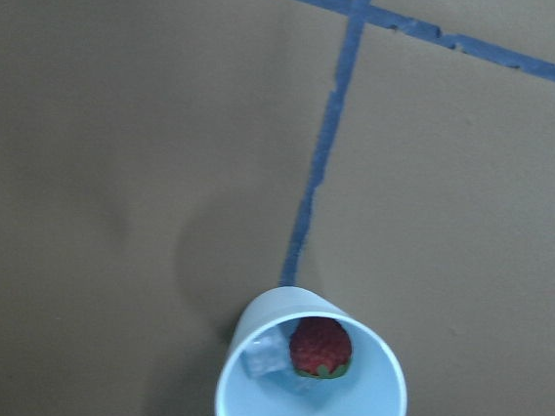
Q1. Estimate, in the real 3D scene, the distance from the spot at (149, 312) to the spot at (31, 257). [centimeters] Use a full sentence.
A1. The direct distance between the spot at (149, 312) and the spot at (31, 257) works out to 7.1 cm.

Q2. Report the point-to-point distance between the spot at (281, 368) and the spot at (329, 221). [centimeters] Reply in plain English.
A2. Straight-line distance, the spot at (281, 368) to the spot at (329, 221): 8.9 cm.

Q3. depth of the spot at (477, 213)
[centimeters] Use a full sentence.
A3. Measured from the camera, the spot at (477, 213) is 27.0 cm away.

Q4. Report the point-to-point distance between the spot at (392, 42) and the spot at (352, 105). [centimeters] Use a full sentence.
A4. Going straight from the spot at (392, 42) to the spot at (352, 105) covers 4.2 cm.

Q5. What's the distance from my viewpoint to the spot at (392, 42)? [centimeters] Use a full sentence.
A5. From where the picture was taken, the spot at (392, 42) is about 25.8 cm away.

